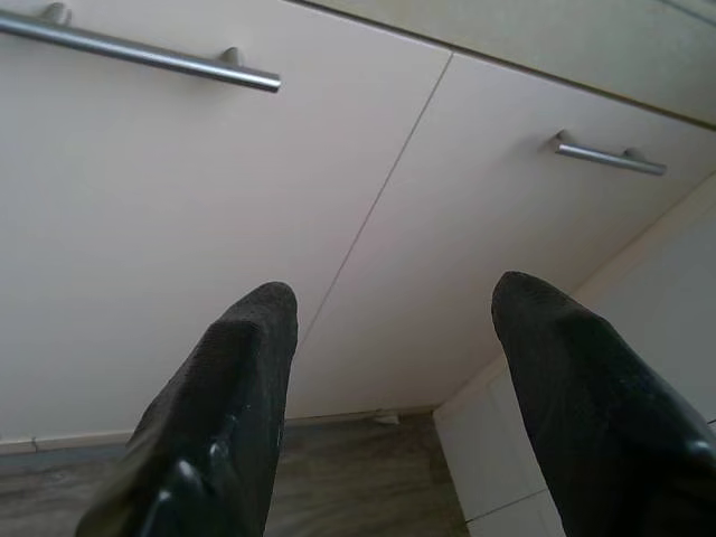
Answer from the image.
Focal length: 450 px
(1) Which would the camera see as farther away: the spot at x=512, y=351 or the spot at x=243, y=170?
A: the spot at x=512, y=351
B: the spot at x=243, y=170
Solution: B
(2) hey which is further back, the spot at x=498, y=52 or the spot at x=82, y=457
A: the spot at x=498, y=52
B: the spot at x=82, y=457
Solution: B
(3) How distant is the spot at x=243, y=170 from the spot at x=512, y=351?
A: 31.0 cm
B: 21.0 cm
Solution: A
(4) Tell me if the spot at x=125, y=208 is beyond 89 cm from the camera.
A: Yes
B: No
Solution: B
(5) I'm checking: the spot at x=426, y=506 further than 140 cm from the camera?
A: Yes
B: No
Solution: B
(6) Estimate the true distance between the spot at x=426, y=506 and the spot at x=125, y=208.
A: 120.0 cm
B: 77.4 cm
C: 186.2 cm
D: 49.9 cm
Solution: B
(7) Looking at this photo, what's the depth of the spot at x=178, y=199?
A: 36.9 cm
B: 17.5 cm
C: 4.0 cm
D: 8.3 cm
Solution: A
